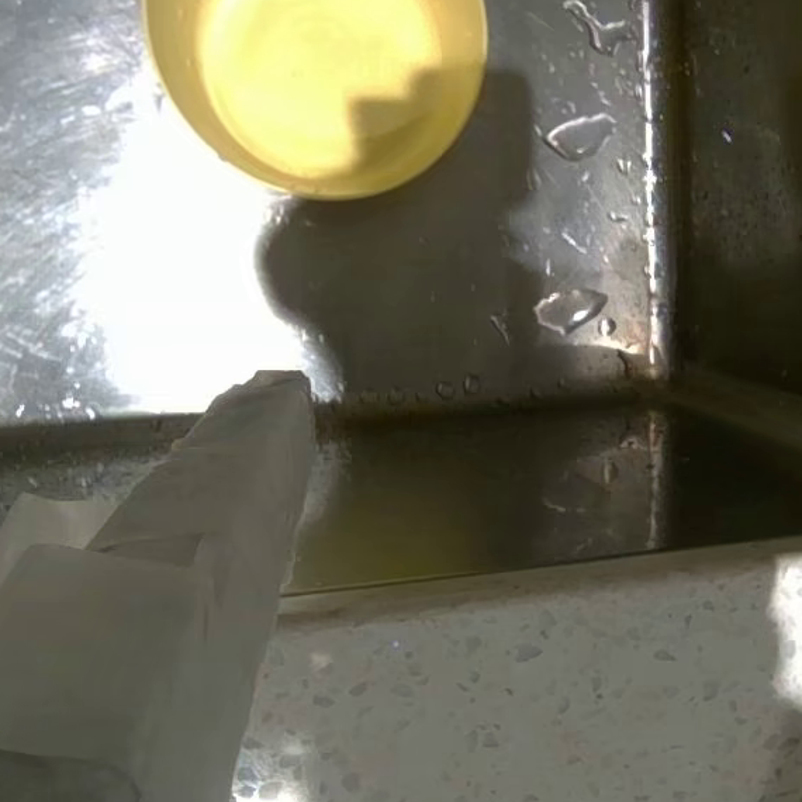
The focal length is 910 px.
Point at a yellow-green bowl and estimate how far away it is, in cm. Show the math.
Location: (314, 69)
Edge pixels: (161, 82), (481, 82)
Span in pixels = 481 - 161 = 320 px
Actual span ≈ 12.5 cm
Depth = focal length * actual span / span in pixels = 910 * 12.5 / 320 = 35.5 cm
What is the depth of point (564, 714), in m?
0.203
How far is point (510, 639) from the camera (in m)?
0.197
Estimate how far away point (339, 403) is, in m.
0.388
